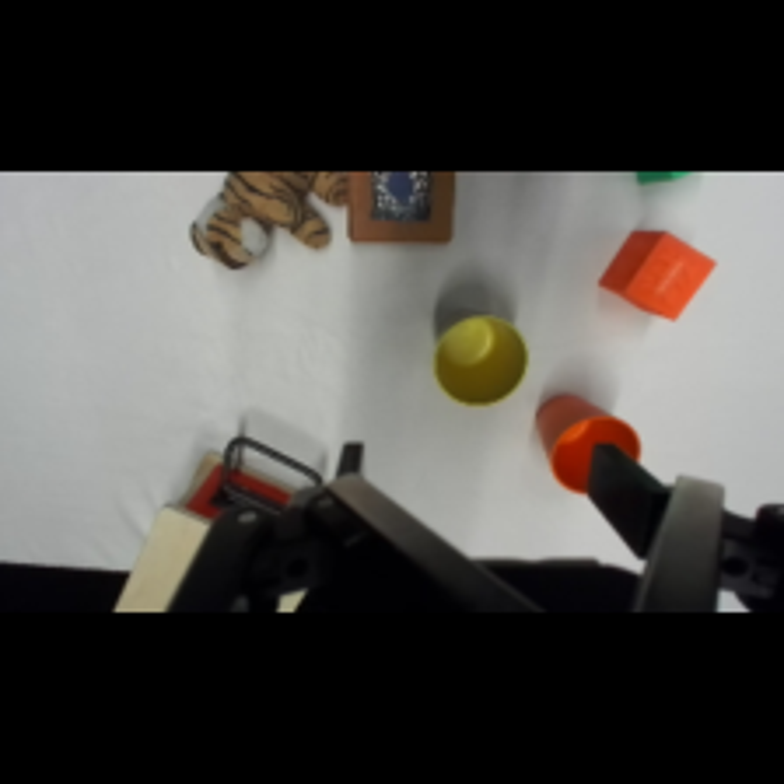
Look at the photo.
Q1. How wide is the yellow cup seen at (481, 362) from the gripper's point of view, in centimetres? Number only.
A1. 8.2

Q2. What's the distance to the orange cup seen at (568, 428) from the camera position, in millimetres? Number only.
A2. 381

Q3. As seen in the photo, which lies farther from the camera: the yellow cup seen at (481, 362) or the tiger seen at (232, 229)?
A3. yellow cup

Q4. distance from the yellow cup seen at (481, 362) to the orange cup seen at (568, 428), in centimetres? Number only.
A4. 10.5

